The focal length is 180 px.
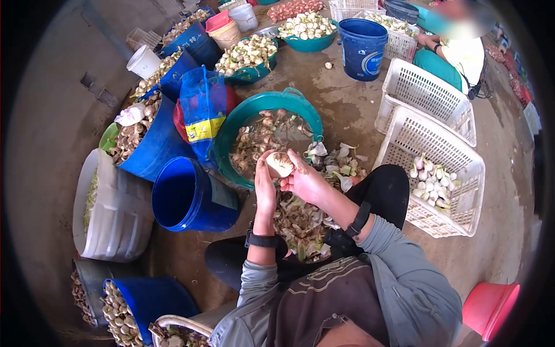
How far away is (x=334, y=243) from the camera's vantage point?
0.343 m

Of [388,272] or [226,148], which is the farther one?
[226,148]

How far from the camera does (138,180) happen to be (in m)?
0.971

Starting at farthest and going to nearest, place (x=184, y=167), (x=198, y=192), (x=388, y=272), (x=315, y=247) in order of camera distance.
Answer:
(x=184, y=167), (x=315, y=247), (x=198, y=192), (x=388, y=272)

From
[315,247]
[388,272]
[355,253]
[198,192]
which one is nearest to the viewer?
[388,272]

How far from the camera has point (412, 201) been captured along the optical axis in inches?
19.19

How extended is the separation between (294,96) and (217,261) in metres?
0.813

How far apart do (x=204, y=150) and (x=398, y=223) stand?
103.3 centimetres

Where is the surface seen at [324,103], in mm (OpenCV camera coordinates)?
(319, -456, 1034)

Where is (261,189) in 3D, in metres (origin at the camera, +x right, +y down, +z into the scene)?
(-0.028, 0.029, 0.366)

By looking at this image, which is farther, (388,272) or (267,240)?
(267,240)

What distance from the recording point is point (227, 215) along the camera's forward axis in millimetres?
852

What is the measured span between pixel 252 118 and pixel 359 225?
2.877 feet

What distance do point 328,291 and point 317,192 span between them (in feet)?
0.636

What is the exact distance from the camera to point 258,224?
0.366 m

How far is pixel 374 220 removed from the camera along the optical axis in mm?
310

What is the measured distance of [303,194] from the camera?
393mm

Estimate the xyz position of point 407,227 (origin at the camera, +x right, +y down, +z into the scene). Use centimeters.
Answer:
(64.9, 25.6, 66.3)

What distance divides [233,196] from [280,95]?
597 millimetres

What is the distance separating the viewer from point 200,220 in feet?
2.175

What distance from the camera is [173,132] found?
2.892ft

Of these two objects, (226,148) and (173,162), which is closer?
(173,162)

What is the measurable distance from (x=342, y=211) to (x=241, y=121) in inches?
32.50
